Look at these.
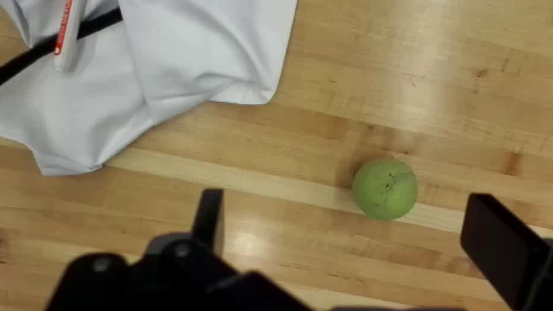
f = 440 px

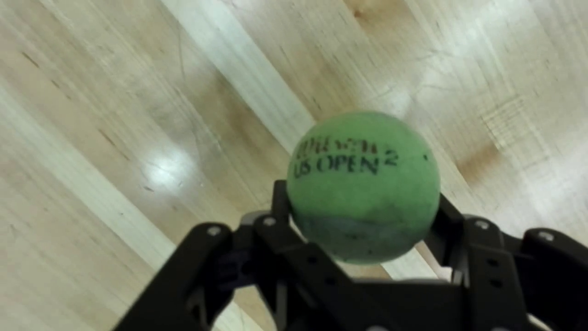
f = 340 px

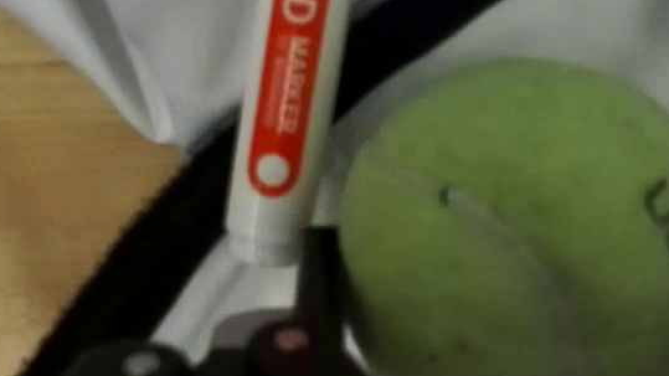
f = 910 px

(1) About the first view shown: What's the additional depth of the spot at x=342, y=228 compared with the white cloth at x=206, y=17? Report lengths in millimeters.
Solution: 103mm.
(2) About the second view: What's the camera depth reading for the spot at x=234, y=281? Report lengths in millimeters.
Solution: 114mm.
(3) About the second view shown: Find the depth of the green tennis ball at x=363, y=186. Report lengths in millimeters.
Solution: 119mm.
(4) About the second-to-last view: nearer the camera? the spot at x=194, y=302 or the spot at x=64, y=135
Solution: The spot at x=194, y=302.
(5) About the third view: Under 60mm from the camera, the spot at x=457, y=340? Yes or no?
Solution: No.
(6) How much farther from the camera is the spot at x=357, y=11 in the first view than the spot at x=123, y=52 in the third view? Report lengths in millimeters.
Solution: 270mm.
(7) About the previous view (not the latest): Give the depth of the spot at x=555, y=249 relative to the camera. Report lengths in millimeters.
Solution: 107mm.
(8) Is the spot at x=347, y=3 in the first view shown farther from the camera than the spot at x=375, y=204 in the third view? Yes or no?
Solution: Yes.
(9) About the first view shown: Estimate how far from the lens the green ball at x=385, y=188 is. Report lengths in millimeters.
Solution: 436mm.
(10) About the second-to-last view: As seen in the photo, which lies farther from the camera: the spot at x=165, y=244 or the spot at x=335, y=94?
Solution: The spot at x=165, y=244.
